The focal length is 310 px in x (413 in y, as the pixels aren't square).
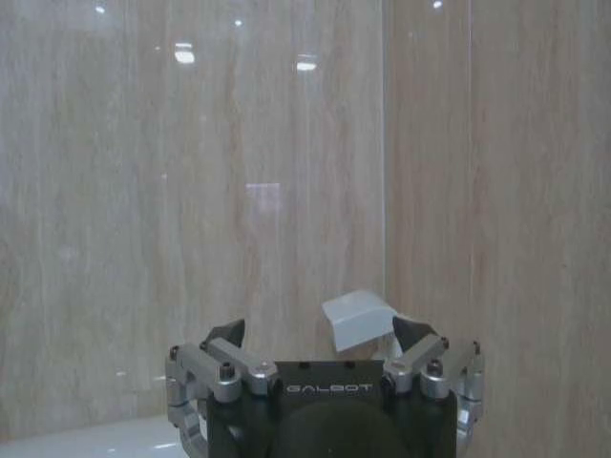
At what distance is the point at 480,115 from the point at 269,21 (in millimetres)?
414

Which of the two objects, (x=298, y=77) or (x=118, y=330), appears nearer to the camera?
(x=118, y=330)

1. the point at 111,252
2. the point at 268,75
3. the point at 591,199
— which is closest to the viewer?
the point at 591,199

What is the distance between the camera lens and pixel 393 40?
24.00 inches

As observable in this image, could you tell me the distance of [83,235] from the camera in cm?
52.9

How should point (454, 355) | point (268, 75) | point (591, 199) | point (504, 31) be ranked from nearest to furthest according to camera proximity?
1. point (454, 355)
2. point (591, 199)
3. point (504, 31)
4. point (268, 75)

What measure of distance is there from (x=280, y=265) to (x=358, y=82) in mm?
324

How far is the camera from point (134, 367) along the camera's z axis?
0.550 m

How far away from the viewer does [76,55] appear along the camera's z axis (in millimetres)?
530

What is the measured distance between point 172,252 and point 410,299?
1.411ft

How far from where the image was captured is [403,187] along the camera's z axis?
22.58 inches

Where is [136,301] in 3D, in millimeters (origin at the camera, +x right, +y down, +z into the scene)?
(-304, 89, 549)

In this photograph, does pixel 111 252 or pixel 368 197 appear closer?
pixel 111 252

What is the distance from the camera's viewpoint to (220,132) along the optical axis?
0.575 m

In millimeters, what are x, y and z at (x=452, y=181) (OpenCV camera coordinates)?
(205, -57, 443)

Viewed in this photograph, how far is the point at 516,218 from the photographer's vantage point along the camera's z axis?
34.2cm

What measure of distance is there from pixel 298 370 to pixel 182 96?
52.1 cm

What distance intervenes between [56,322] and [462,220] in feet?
2.157

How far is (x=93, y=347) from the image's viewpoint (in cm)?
53.6

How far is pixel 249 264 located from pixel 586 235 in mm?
478

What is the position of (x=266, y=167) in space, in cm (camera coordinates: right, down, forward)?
(-8.0, -9.7, 59.5)

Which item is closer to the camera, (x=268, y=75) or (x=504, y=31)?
(x=504, y=31)

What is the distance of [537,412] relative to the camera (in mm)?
319
